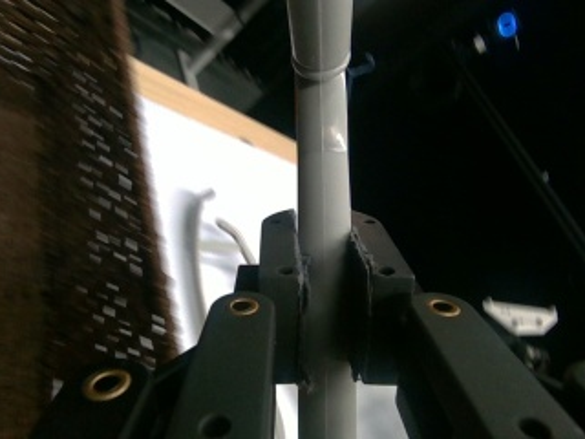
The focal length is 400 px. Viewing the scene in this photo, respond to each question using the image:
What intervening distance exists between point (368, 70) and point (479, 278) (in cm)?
85.9

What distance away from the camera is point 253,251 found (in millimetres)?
460

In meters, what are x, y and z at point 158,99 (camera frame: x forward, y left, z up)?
(0.485, 0.166, 0.148)

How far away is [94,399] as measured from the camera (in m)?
0.05

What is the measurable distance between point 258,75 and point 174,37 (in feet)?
1.55

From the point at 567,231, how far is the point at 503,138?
1.148 ft

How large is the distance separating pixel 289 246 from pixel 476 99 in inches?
58.54

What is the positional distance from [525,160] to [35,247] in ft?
4.53

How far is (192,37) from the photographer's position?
6.684ft

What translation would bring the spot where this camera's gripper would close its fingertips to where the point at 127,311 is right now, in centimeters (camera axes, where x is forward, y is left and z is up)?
(7.9, 8.8, -3.8)

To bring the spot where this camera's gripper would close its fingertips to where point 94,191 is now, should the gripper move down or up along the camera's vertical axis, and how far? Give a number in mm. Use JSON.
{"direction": "up", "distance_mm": 25}

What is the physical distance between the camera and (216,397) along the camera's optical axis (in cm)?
5.2

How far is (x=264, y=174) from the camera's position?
575 mm

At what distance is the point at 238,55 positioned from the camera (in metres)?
2.12

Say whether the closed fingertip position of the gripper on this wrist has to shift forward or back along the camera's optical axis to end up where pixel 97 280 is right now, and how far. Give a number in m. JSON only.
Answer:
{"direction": "forward", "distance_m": 0.103}

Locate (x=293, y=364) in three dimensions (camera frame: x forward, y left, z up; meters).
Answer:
(0.081, 0.000, -0.030)

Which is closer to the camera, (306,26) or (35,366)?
(306,26)

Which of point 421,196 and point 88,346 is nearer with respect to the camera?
point 88,346

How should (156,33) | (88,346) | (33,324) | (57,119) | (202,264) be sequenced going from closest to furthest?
(88,346)
(33,324)
(57,119)
(202,264)
(156,33)

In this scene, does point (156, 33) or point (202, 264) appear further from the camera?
point (156, 33)

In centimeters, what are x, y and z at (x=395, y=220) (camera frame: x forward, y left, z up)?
(148.3, -38.2, -0.4)

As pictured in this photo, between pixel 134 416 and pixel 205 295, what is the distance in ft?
1.08

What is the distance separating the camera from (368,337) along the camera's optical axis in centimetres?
8.0

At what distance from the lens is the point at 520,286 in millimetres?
1240

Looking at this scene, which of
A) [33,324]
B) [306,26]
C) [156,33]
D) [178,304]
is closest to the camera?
[306,26]

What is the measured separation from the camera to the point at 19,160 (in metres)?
0.28

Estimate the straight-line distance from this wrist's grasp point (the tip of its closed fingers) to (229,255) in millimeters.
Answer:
323
